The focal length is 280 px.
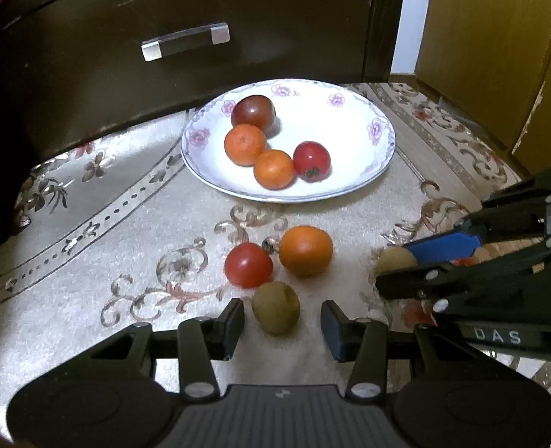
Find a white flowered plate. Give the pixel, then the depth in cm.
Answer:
(378, 159), 20.6 cm

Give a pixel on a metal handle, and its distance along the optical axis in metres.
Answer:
[185,47], 0.234 metres

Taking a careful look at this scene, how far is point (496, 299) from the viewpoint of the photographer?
0.242 feet

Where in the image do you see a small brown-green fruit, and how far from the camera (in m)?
[276,307], 0.146 m

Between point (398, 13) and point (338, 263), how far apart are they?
33.5cm

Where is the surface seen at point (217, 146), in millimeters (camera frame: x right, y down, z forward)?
(-52, -70, 246)

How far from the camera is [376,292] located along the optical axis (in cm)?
16.8

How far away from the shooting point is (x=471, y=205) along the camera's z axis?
20.7cm

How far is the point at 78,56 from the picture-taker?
0.664ft

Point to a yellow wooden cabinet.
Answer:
(507, 53)

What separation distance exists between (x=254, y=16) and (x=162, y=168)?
0.624 feet

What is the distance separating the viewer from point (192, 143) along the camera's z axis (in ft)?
0.748

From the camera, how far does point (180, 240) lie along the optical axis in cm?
19.9

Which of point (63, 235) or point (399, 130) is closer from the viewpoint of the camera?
point (63, 235)

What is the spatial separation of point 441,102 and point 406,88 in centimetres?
54.3

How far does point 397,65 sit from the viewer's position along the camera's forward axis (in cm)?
75.5

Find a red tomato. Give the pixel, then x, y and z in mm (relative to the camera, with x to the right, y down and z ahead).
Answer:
[248, 264], at (-16, 23, 162)

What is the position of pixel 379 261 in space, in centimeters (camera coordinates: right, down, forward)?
(6.5, 2.3, 16.7)

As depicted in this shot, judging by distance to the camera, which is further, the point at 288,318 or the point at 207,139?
the point at 207,139

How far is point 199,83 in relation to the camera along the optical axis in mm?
288

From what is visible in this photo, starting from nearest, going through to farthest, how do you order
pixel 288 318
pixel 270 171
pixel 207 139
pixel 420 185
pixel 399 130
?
pixel 288 318 < pixel 270 171 < pixel 420 185 < pixel 207 139 < pixel 399 130

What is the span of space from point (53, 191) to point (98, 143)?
0.076 meters
